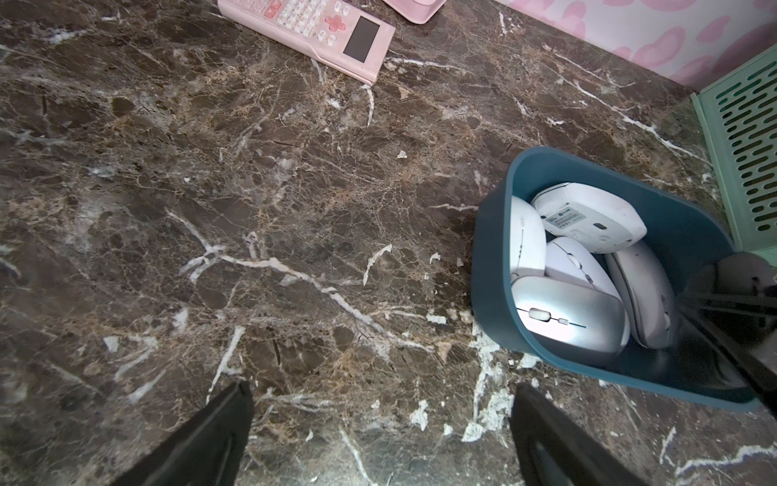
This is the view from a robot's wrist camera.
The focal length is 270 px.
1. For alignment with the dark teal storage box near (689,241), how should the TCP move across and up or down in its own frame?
12.0 inches to the right; 1.3 inches down
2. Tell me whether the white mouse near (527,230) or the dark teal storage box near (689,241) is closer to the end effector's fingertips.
The white mouse
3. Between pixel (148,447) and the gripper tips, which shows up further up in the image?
The gripper tips
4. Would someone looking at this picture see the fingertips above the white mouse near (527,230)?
No
